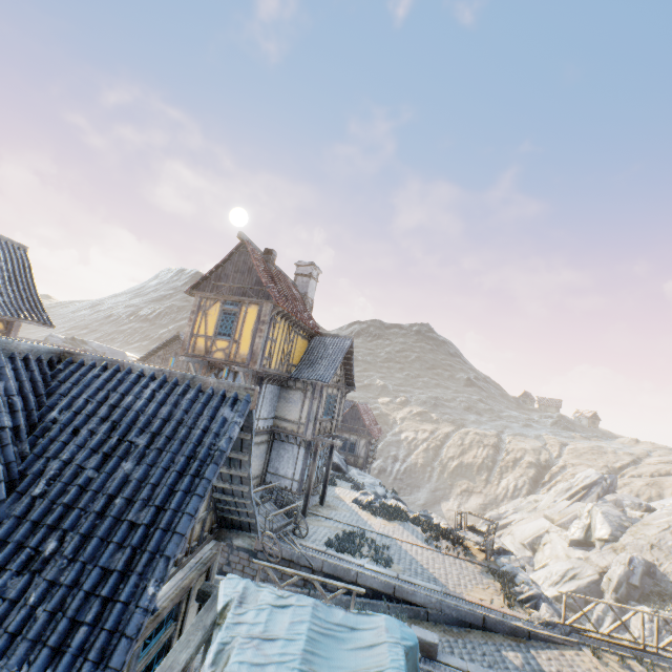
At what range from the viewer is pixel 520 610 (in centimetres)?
1261

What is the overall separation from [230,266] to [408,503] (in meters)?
46.1

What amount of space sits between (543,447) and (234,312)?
225 ft

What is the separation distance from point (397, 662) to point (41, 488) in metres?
5.07

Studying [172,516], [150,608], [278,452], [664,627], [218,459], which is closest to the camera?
[150,608]

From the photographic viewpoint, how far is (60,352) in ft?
16.7

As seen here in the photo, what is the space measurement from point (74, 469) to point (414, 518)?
20.3m

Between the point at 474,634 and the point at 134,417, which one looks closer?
the point at 134,417

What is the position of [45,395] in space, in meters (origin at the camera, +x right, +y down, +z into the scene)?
(-3.92, 0.80, 4.54)

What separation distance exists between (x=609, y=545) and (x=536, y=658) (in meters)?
28.8

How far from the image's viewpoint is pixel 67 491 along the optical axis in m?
3.68

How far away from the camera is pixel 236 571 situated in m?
14.4

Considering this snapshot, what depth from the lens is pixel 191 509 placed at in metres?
3.58

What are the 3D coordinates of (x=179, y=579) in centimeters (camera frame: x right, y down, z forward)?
(-238, 369, 510)

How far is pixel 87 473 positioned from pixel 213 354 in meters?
11.8

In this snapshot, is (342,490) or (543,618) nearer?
(543,618)

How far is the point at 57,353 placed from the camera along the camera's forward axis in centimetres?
503

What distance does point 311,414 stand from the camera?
17891mm

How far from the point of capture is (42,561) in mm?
3180

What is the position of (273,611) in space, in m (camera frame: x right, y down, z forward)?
(-0.97, 4.29, 5.23)

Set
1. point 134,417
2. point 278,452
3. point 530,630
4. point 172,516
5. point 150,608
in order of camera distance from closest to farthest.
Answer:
point 150,608 < point 172,516 < point 134,417 < point 530,630 < point 278,452

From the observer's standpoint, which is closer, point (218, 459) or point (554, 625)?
point (218, 459)

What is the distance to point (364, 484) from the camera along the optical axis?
2489 cm
